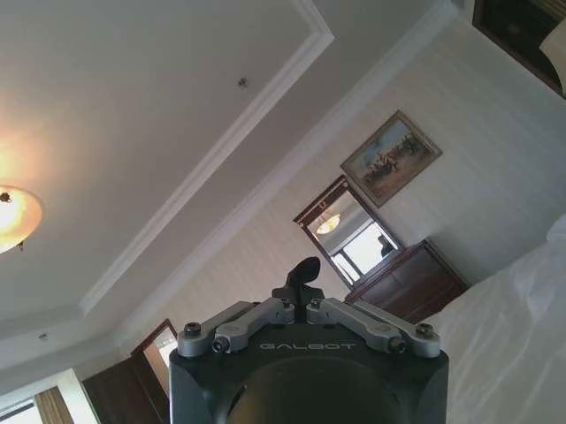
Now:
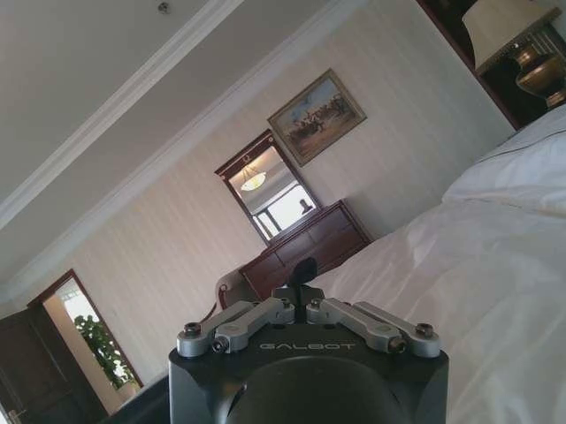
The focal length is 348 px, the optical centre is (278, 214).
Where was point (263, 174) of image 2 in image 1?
[337, 216]
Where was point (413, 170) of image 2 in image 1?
[502, 202]
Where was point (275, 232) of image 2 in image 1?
[355, 275]
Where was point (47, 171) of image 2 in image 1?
[148, 232]
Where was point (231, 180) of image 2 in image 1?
[309, 226]
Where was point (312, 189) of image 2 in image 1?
[392, 230]
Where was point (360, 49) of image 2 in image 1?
[428, 87]
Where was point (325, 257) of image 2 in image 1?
[415, 302]
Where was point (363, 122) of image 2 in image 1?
[439, 158]
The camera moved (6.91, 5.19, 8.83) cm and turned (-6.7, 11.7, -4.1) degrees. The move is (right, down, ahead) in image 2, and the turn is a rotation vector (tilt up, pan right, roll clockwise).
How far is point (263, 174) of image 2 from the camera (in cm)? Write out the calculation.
Match in image 1: (337, 216)
Lens distortion: small
Corrected for the turn = (337, 216) rotated by (6.7, -11.7, 4.1) degrees = (267, 177)
Parallax in x = 267 - 263 = 4 px, too small to triangulate
Depth ≈ 359.2 cm
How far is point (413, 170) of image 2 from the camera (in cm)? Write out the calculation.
Match in image 1: (502, 202)
Lens distortion: small
Corrected for the turn = (502, 202) rotated by (6.7, -11.7, 4.1) degrees = (415, 176)
Parallax in y = 176 - 170 = 6 px, too small to triangulate
Depth ≈ 325.0 cm
